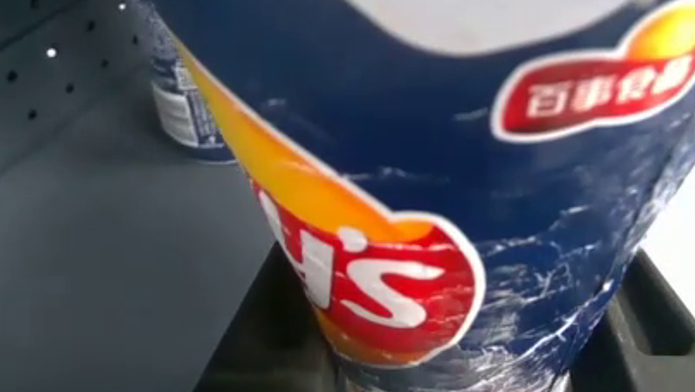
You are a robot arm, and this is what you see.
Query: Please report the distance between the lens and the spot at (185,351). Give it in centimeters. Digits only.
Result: 22.9
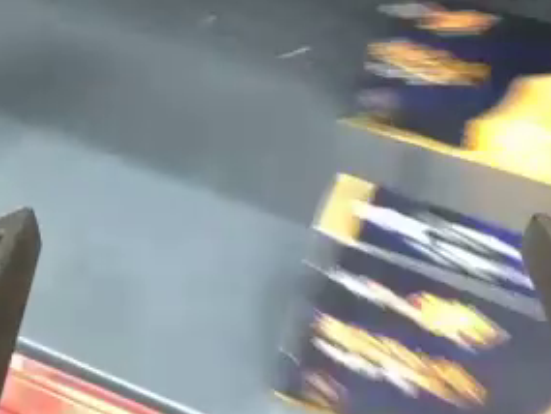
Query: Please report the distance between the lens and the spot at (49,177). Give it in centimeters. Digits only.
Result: 35.5
